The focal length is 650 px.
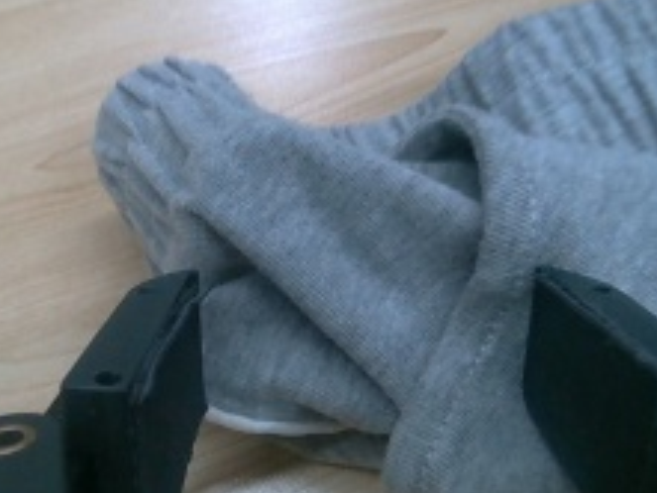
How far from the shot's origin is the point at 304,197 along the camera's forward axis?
4.12 inches

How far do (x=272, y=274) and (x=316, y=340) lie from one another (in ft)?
0.043

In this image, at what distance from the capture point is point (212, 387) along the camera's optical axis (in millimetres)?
110

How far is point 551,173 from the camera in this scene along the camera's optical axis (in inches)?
4.11

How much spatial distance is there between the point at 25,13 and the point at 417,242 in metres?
0.157

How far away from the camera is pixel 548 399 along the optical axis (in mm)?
91

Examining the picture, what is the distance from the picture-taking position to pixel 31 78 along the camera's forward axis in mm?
179

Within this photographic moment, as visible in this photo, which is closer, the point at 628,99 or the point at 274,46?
the point at 628,99

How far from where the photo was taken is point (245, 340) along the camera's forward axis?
108 millimetres

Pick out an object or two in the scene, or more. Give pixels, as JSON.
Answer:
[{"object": "garment", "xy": [634, 179]}]

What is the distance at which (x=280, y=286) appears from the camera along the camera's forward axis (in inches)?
4.08

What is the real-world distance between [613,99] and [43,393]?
0.144 metres

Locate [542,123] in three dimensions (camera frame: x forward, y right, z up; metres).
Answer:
(0.149, 0.048, 0.028)

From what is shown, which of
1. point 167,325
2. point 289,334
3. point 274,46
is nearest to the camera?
point 167,325

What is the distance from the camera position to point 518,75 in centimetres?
15.6

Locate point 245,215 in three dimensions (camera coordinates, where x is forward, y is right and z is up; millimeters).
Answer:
(104, -14, 5)

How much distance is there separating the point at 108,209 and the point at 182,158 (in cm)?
4.8

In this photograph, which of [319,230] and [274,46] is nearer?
[319,230]
